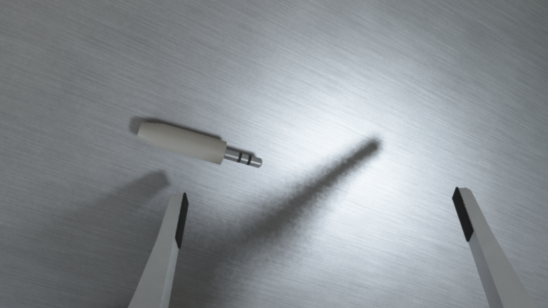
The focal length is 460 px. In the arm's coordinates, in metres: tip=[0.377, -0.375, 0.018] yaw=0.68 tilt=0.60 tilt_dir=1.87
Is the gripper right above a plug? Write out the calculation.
Plug: pixel (191, 144)
Where the gripper would land if lowered straight down: (300, 175)
Gap right in the picture ≈ -0.039 m
Gap up in the picture ≈ 0.016 m
Picture right, in the arm's axes = (cos(yaw), sin(yaw)) = (cos(0.68), sin(0.68)) = (0.778, 0.629)
Picture up, in the arm's axes = (-sin(yaw), cos(yaw)) = (-0.629, 0.778)
Move = gap right × picture right + gap up × picture up = -0.039 × (0.778, 0.629) + 0.016 × (-0.629, 0.778) = (-0.040, -0.012) m
Goal = tip + move = (0.377, -0.375) + (-0.040, -0.012) = (0.337, -0.387) m
Distance to move = √((-0.040)² + (-0.012)²) = 0.042 m
Lined up (within 0.02 m)? 0.042 ≥ 0.02, so no
